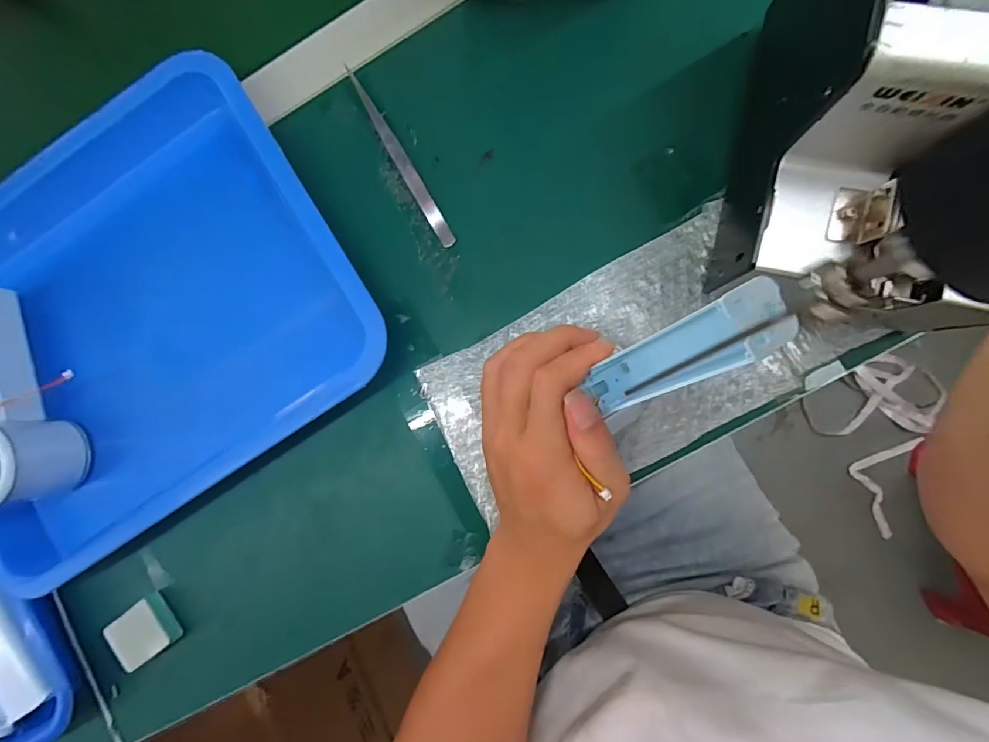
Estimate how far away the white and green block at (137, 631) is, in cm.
33.5
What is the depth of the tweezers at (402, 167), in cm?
32.7
